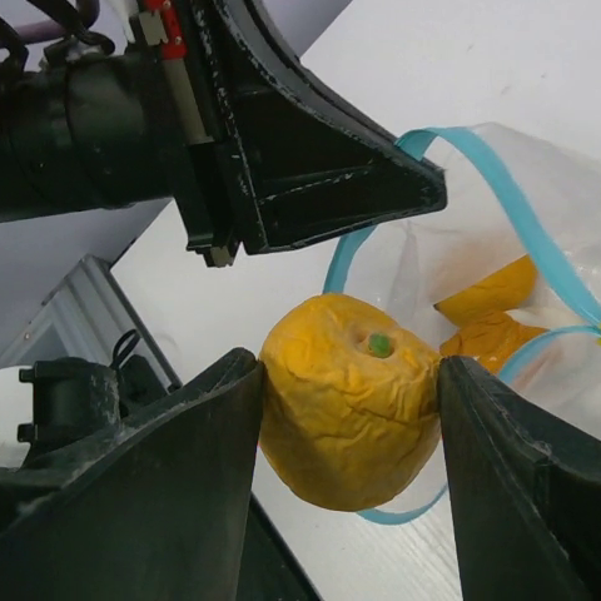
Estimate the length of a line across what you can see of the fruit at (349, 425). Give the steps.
Physical size ≈ 5.6 cm
Edge pixels: (349, 297), (349, 510)
Apparent size = 510 − 297 = 213 px
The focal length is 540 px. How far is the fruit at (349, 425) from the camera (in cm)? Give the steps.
Distance = focal length × physical size ÷ apparent size = 540 × 5.6 ÷ 213 = 14.2 cm
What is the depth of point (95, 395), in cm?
43.1
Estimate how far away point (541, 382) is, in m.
0.401
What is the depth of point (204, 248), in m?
0.198
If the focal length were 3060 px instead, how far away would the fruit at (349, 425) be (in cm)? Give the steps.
Distance = focal length × physical size ÷ apparent size = 3060 × 5.6 ÷ 213 = 80.5 cm
